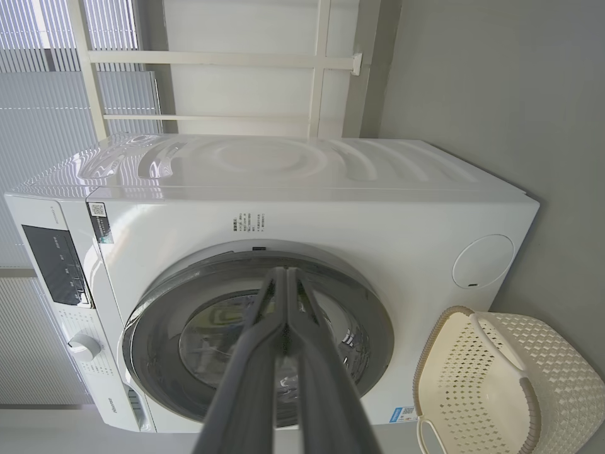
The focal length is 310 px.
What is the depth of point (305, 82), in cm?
113.6
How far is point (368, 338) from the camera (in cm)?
50.5
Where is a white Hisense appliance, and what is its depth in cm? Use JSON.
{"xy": [164, 218], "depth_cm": 42.5}
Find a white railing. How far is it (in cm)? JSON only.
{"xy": [317, 62], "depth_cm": 107.4}
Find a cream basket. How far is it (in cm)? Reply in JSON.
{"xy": [511, 393], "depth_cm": 54.4}
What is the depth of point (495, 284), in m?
0.52
